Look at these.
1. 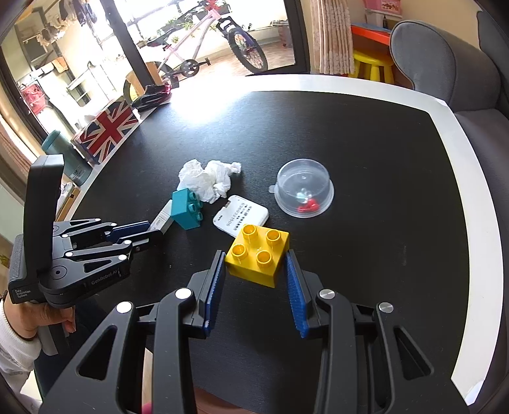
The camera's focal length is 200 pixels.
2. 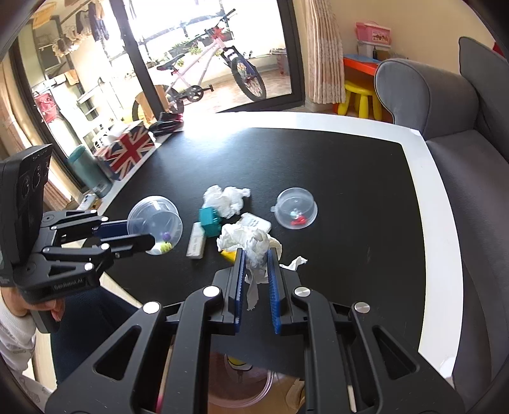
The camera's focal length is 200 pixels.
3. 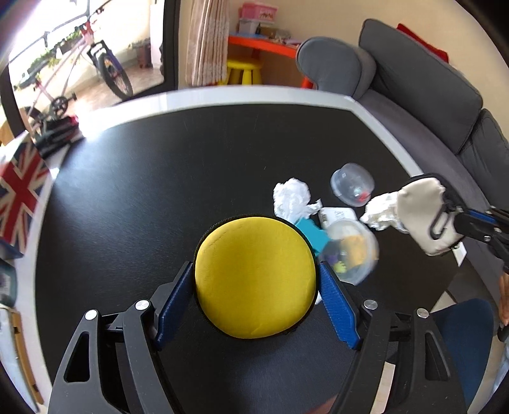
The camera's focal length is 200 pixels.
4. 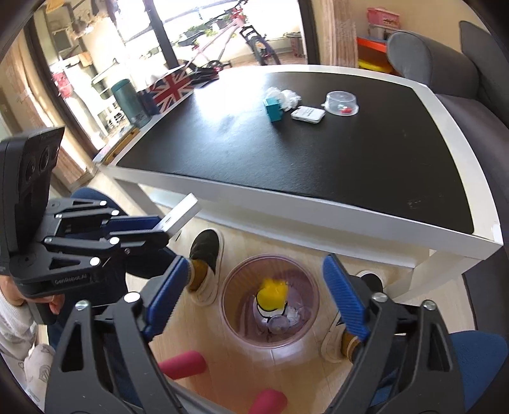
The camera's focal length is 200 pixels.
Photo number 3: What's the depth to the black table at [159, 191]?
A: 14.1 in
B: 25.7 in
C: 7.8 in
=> C
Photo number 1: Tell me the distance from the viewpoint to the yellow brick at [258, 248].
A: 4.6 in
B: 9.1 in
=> A
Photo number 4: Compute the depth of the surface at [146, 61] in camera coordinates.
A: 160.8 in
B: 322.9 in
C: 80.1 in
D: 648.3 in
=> C
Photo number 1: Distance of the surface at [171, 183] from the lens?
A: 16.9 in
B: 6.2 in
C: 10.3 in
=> C
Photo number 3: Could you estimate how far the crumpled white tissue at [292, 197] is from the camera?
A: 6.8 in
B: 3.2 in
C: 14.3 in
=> A
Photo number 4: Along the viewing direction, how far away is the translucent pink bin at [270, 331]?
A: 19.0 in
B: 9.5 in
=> A
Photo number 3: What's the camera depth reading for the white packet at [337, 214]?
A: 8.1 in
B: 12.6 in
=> A
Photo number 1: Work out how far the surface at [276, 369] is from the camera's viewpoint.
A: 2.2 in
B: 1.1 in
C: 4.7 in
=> C
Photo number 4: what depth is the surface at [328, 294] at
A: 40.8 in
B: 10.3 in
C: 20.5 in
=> C
